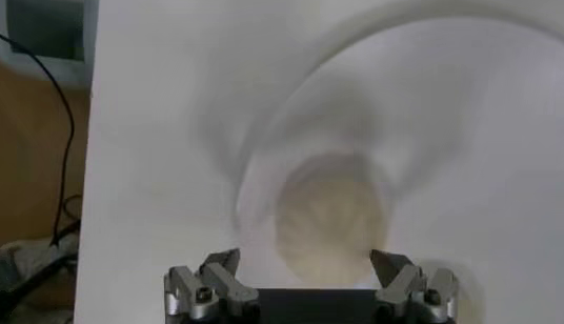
From the viewpoint of this photo, the spot at pixel (188, 189) is 26.7 cm away.
Along the camera's viewing axis, the spot at pixel (478, 306) is 26.9 cm out.
Taking depth into account, the spot at pixel (142, 178) and the spot at pixel (155, 246) are 5.5 cm apart.
